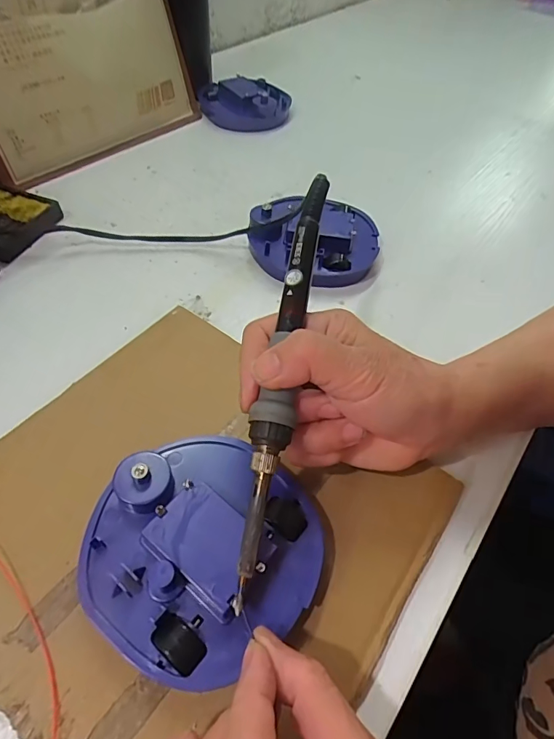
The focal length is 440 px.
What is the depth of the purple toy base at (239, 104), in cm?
53.4
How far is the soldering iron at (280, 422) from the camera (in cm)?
21.2
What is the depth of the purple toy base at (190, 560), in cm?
21.2
